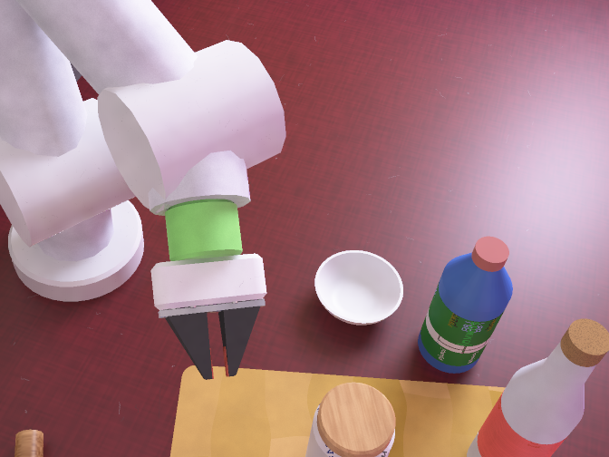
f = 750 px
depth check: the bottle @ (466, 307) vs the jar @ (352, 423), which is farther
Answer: The bottle.
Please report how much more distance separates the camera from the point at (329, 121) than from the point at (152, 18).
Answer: 416 mm.
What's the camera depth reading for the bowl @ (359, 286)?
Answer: 832 mm.
